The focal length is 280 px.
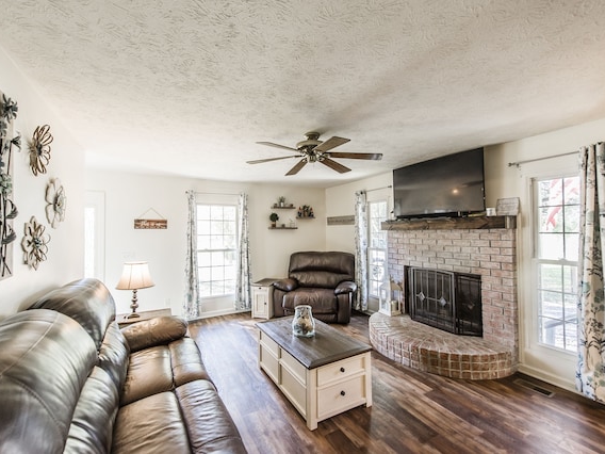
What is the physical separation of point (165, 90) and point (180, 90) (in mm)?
96

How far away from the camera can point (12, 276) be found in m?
1.47

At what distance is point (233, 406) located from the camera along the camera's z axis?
2399 millimetres

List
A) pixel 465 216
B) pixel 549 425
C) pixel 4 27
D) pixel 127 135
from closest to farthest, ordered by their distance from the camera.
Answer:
pixel 4 27 < pixel 549 425 < pixel 127 135 < pixel 465 216

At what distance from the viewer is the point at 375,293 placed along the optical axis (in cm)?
494

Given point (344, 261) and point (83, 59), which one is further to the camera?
point (344, 261)

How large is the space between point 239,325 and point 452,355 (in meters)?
2.98

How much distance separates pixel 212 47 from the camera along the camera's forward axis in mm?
1420

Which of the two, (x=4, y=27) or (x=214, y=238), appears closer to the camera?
(x=4, y=27)

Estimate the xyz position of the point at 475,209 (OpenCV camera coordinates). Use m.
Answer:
(1.94, -0.20, 3.17)

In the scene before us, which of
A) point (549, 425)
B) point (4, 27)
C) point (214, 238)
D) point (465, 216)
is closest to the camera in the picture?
point (4, 27)

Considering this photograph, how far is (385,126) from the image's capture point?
2.52m

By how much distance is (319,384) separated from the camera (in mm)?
2179

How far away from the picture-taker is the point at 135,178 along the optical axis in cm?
433

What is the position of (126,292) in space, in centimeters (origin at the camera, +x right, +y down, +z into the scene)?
(-271, 101, 427)

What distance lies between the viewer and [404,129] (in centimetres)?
261

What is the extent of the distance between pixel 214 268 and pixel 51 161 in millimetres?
3211

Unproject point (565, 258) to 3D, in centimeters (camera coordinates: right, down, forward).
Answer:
(253, 30, 272)

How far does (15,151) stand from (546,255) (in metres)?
4.30

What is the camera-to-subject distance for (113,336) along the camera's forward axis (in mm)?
2136

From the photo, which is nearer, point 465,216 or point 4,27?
point 4,27

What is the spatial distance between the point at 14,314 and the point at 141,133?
5.86ft

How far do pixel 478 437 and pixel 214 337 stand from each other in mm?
3161
